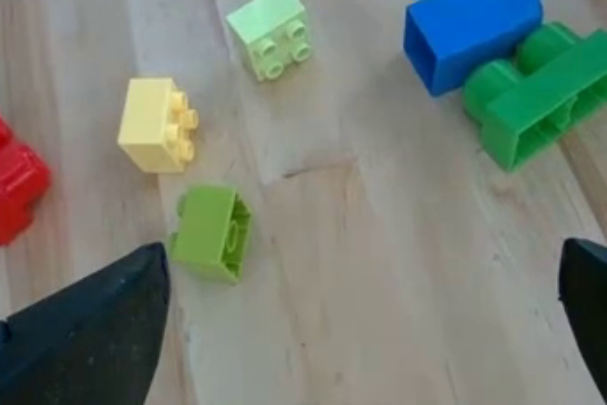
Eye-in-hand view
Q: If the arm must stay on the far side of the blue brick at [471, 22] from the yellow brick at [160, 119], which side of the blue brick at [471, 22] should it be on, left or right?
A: Right.
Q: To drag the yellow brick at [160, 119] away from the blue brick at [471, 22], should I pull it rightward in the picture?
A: No.
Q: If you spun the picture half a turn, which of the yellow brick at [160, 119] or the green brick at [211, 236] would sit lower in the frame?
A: The yellow brick.
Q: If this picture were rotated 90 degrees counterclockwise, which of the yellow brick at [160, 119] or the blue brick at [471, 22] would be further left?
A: The blue brick.
